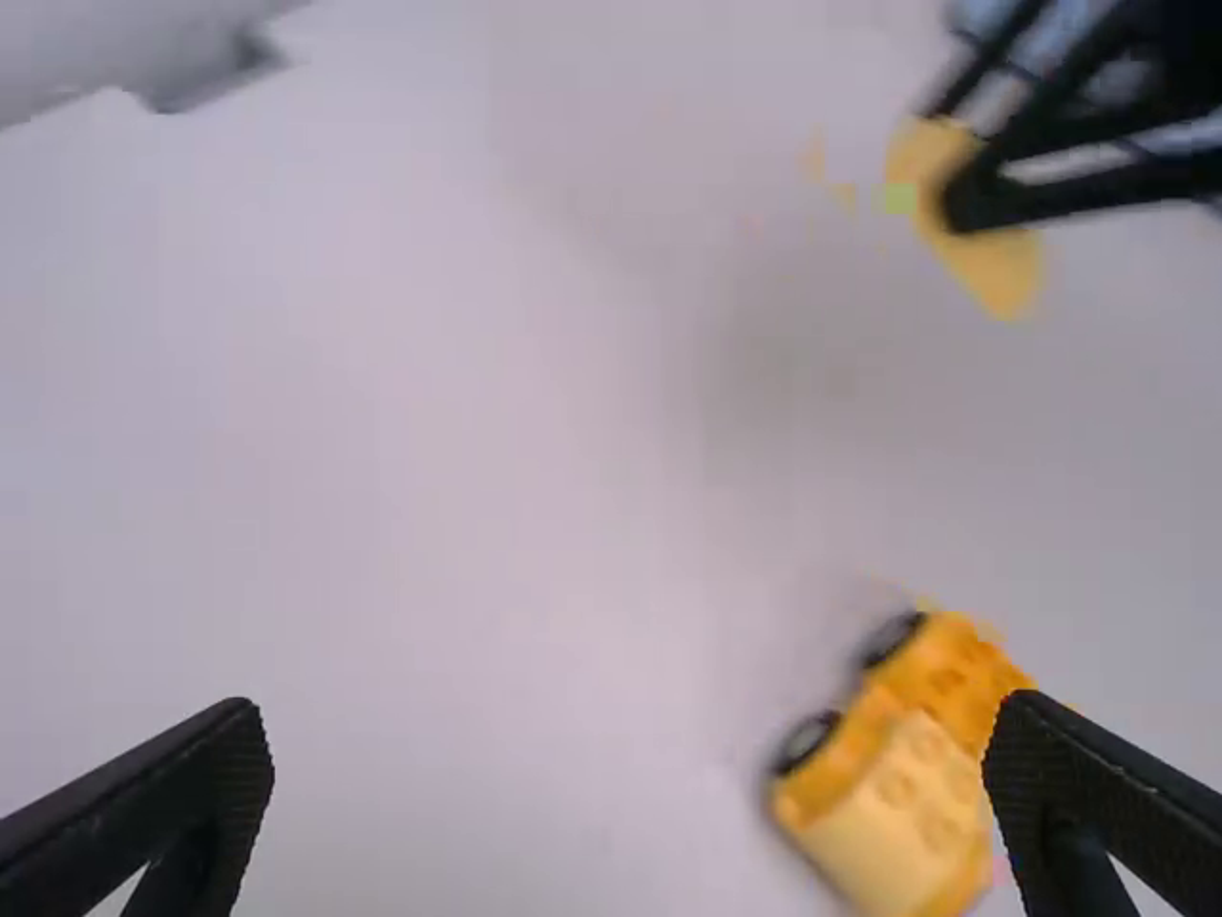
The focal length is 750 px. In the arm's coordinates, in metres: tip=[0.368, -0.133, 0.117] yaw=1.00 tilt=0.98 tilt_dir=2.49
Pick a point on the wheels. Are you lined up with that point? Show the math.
Wheels: pixel (808, 744)
Where the gripper would land if lowered straight down: (571, 823)
Offset right in the image ~ 0.073 m
Offset up in the image ~ 0.022 m
Image right, in the arm's axes = (cos(yaw), sin(yaw)) = (cos(1.00), sin(1.00)) = (0.540, 0.841)
Image up, in the arm's axes = (-sin(yaw), cos(yaw)) = (-0.841, 0.540)
Move = offset right * image right + offset up * image up = 0.073 * (0.540, 0.841) + 0.022 * (-0.841, 0.540) = (0.021, 0.073) m
New position = tip + move = (0.368, -0.133) + (0.021, 0.073) = (0.389, -0.060) m
Distance to move = sqrt(0.021**2 + 0.073**2) = 0.076 m
Lined up (within 0.02 m)? 0.076 >= 0.02, so no
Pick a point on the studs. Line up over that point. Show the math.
Studs: pixel (934, 828)
Where the gripper would land if lowered straight down: (571, 823)
Offset right in the image ~ 0.098 m
Offset up in the image ~ -0.003 m
Image right, in the arm's axes = (cos(yaw), sin(yaw)) = (cos(1.00), sin(1.00)) = (0.540, 0.841)
Image up, in the arm's axes = (-sin(yaw), cos(yaw)) = (-0.841, 0.540)
Move = offset right * image right + offset up * image up = 0.098 * (0.540, 0.841) + (-0.003) * (-0.841, 0.540) = (0.055, 0.081) m
New position = tip + move = (0.368, -0.133) + (0.055, 0.081) = (0.423, -0.052) m
Distance to move = sqrt(0.055**2 + 0.081**2) = 0.098 m
Lined up before moving (within 0.02 m)? 0.098 >= 0.02, so no
